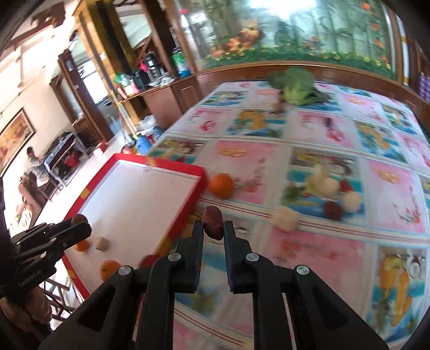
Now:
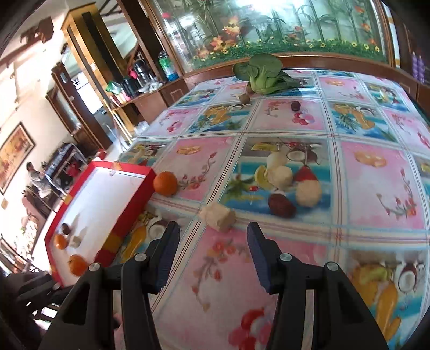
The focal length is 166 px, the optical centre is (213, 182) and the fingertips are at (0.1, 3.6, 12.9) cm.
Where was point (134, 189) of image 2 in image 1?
[185, 189]
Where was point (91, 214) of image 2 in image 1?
[122, 212]
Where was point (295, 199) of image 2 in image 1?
[341, 206]
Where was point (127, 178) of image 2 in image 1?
[165, 176]
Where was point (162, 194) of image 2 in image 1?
[218, 196]
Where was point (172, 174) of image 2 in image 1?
[228, 177]
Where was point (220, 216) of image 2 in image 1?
[292, 219]
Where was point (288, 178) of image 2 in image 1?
[336, 188]
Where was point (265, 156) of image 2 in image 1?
[311, 166]
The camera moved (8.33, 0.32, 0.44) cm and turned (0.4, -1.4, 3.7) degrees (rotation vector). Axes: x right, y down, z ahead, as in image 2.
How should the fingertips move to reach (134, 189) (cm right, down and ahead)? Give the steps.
Same point in image 1: (185, 189)
Lens distortion: too large to triangulate
Estimated depth: about 25.5 cm
Right of the camera: about -13.2 cm
Down from the camera: about 1.3 cm
Offset = (right, down, depth) - fingertips = (-13.2, 1.3, 25.5) - (0.1, 3.6, 12.9) = (-13.3, -2.3, 12.6) cm
Between the fingers? no
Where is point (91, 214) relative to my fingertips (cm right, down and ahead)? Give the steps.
Same point in image 1: (122, 212)
Lens distortion: too large to triangulate
Estimated depth: about 25.0 cm
Right of the camera: about -23.3 cm
Down from the camera: about 6.1 cm
Offset = (right, down, depth) - fingertips = (-23.3, 6.1, 25.0) - (0.1, 3.6, 12.9) = (-23.4, 2.5, 12.1) cm
Between the fingers? no
